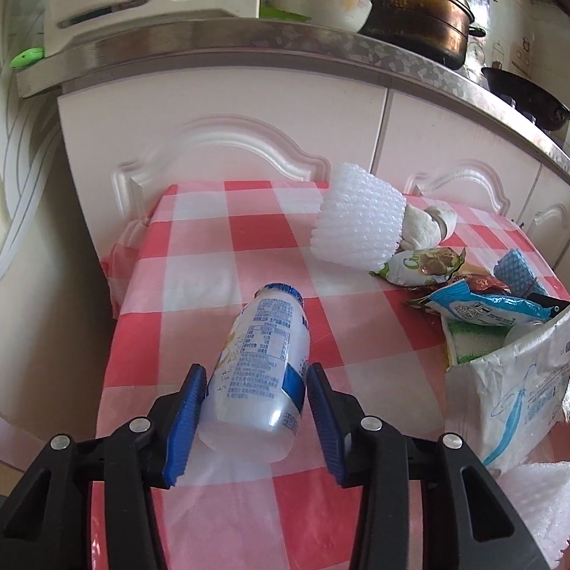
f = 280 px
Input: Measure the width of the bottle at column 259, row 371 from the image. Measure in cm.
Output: About 3.6 cm
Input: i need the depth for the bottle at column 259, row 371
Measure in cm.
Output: About 10.0 cm
